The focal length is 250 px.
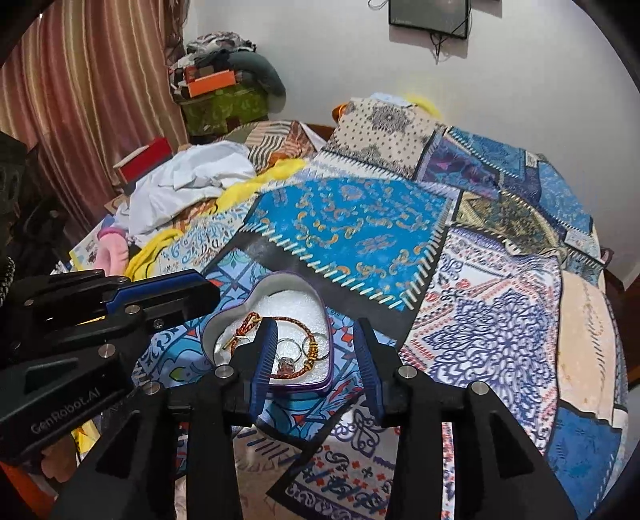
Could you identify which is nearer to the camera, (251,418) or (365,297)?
(251,418)

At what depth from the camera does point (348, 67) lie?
1081 millimetres

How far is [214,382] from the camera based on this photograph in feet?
0.22

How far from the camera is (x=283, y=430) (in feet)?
0.47

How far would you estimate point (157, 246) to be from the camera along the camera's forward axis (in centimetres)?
50.3

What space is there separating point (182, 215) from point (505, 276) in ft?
2.27

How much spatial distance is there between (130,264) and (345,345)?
52.8 cm

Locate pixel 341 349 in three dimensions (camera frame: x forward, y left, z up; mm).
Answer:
(194, -24, -69)

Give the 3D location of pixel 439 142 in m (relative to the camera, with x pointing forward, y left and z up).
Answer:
(0.482, -0.306, 0.292)

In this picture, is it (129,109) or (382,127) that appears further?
(129,109)

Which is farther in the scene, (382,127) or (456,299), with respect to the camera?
(382,127)

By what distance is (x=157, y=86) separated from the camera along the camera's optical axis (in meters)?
1.09

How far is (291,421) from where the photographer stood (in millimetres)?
150

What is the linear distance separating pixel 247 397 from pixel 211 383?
0.01 metres

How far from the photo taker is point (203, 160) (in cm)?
74.9

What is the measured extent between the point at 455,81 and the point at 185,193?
4.411 ft

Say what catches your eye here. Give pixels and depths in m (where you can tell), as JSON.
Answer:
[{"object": "heart-shaped tin", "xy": [276, 282], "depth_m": 0.208}, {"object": "braided bracelet", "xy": [294, 320]}]

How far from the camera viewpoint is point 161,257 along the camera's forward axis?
1.051ft
